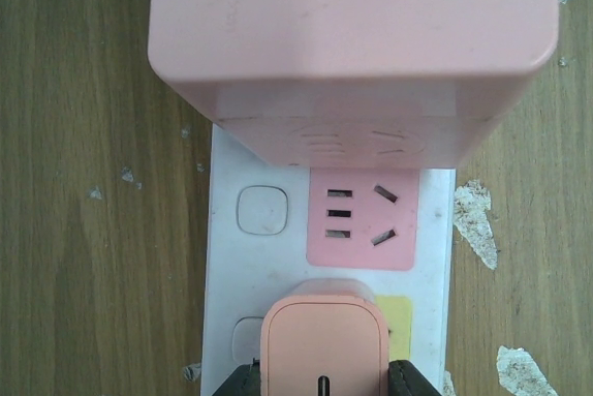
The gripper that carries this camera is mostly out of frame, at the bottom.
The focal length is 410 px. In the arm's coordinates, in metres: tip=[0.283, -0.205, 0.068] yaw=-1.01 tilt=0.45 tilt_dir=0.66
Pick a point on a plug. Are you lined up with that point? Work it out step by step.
Plug: at (324, 342)
Spot straight below the gripper: (326, 388)
Offset right in the image ≈ 0.000 m
Offset up in the image ≈ 0.013 m
Image right, in the arm's axes = (cos(yaw), sin(yaw)) = (cos(-1.01), sin(-1.01)) = (0.532, -0.847)
Image up, in the arm's axes = (-sin(yaw), cos(yaw)) = (0.847, 0.532)
Move = offset right × image right + offset up × image up = 0.000 × (0.532, -0.847) + 0.013 × (0.847, 0.532) = (0.011, 0.007) m
Target = tip + move = (0.283, -0.205) + (0.011, 0.007) = (0.294, -0.198) m
Length of the move = √(0.011² + 0.007²) = 0.013 m
Lined up (within 0.02 m)? 0.013 < 0.02, so yes
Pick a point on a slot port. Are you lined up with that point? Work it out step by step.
Slot port: at (324, 392)
Spot straight below the gripper: (326, 388)
Offset right in the image ≈ 0.000 m
Offset up in the image ≈ 0.002 m
Image right, in the arm's axes = (cos(yaw), sin(yaw)) = (cos(-1.01), sin(-1.01)) = (0.532, -0.847)
Image up, in the arm's axes = (-sin(yaw), cos(yaw)) = (0.847, 0.532)
Move = offset right × image right + offset up × image up = 0.000 × (0.532, -0.847) + 0.002 × (0.847, 0.532) = (0.002, 0.001) m
Target = tip + move = (0.283, -0.205) + (0.002, 0.001) = (0.285, -0.204) m
Length of the move = √(0.002² + 0.001²) = 0.002 m
Lined up (within 0.02 m)? 0.002 < 0.02, so yes
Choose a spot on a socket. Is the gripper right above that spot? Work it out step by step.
Socket: at (226, 270)
Spot straight below the gripper: (326, 388)
Offset right in the image ≈ -0.033 m
Offset up in the image ≈ 0.025 m
Image right, in the arm's axes = (cos(yaw), sin(yaw)) = (cos(-1.01), sin(-1.01)) = (0.532, -0.847)
Image up, in the arm's axes = (-sin(yaw), cos(yaw)) = (0.847, 0.532)
Move = offset right × image right + offset up × image up = -0.033 × (0.532, -0.847) + 0.025 × (0.847, 0.532) = (0.004, 0.041) m
Target = tip + move = (0.283, -0.205) + (0.004, 0.041) = (0.287, -0.164) m
Length of the move = √(0.004² + 0.041²) = 0.041 m
Lined up (within 0.02 m)? 0.041 ≥ 0.02, so no
